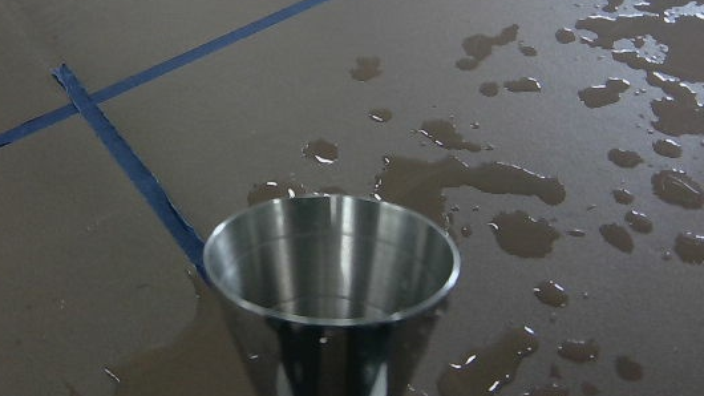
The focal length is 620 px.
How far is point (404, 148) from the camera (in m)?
0.298
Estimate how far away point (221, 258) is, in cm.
16.9
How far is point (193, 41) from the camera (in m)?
0.371
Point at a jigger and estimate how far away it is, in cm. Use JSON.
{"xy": [334, 285], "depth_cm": 18.1}
